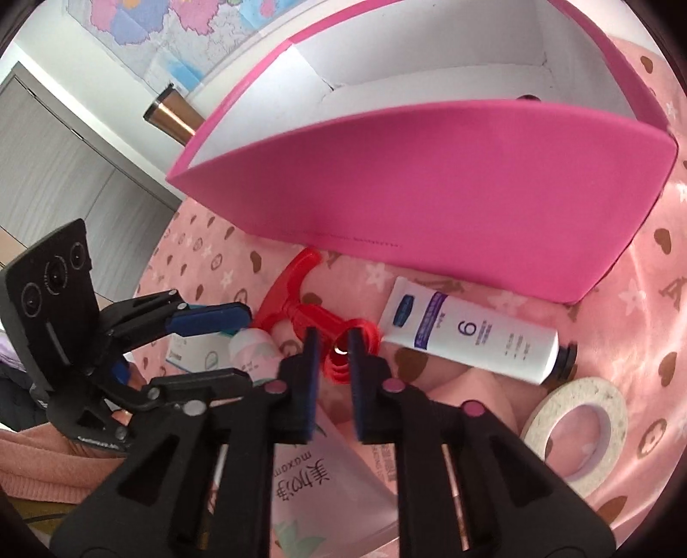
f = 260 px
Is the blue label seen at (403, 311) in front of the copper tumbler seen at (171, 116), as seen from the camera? yes
